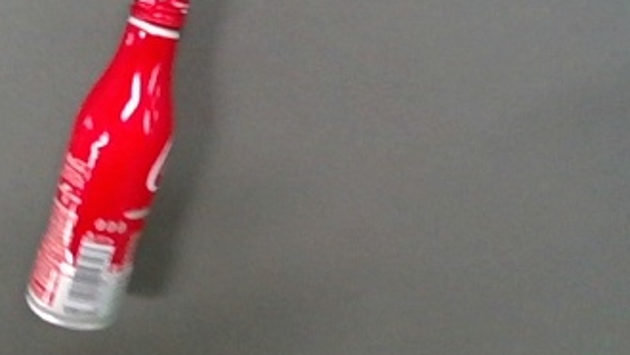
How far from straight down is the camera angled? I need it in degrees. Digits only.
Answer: 17
